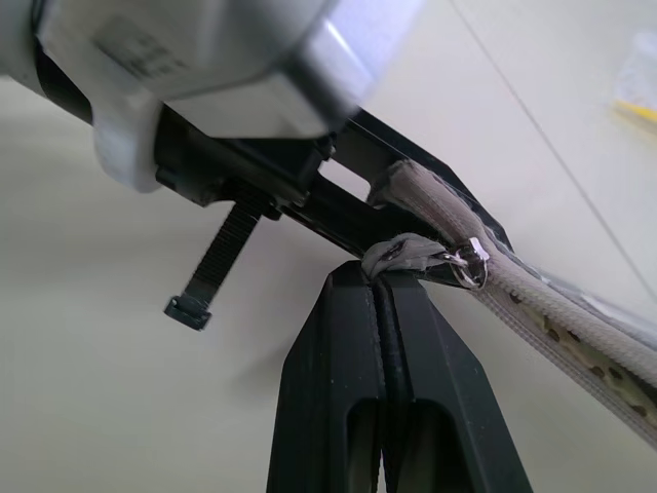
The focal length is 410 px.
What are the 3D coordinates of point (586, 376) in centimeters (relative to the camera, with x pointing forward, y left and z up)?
(9.4, -6.2, -3.1)

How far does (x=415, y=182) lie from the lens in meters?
0.097

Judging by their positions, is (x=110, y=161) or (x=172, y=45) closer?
(x=172, y=45)

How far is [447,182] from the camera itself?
0.099 m

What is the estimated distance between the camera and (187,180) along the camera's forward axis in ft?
0.359

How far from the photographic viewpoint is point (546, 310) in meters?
0.087

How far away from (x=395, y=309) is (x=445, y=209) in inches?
1.31

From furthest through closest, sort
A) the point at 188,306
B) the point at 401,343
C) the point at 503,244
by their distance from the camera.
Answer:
1. the point at 188,306
2. the point at 503,244
3. the point at 401,343

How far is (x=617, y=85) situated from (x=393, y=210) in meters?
0.396

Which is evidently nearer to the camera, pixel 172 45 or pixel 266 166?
pixel 172 45

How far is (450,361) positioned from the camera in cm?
6.3

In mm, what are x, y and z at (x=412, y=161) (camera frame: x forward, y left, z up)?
(102, -22, 21)

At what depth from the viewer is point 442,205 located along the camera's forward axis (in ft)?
0.307

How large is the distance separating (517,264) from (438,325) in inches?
1.24

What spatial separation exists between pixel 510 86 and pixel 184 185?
31.4cm

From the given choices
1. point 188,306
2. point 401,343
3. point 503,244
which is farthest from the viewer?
point 188,306

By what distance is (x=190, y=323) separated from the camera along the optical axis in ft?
0.417

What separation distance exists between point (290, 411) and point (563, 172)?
1.000 ft

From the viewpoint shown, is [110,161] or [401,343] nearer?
[401,343]

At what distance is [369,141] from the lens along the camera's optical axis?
109 mm

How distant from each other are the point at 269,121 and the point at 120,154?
0.157 feet

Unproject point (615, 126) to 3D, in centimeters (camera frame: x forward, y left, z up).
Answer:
(34.1, -24.9, 10.2)

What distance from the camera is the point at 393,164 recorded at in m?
0.107
